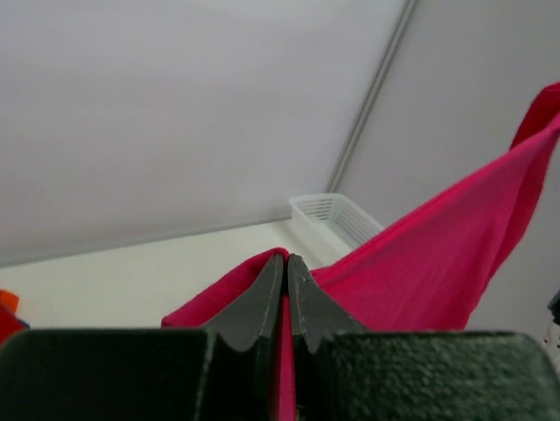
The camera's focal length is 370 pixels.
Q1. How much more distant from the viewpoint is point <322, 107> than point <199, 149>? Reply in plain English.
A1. 16.7cm more distance.

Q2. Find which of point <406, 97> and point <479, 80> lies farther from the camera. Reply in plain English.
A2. Point <406, 97>, by depth.

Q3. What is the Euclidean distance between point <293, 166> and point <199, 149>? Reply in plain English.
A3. Best guess: 33.7cm.

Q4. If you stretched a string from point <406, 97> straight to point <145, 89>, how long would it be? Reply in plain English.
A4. About 72.4cm.

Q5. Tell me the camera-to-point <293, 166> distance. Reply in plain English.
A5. Estimated at 115.1cm.

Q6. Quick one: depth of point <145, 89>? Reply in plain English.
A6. Point <145, 89> sits about 75.5cm away.

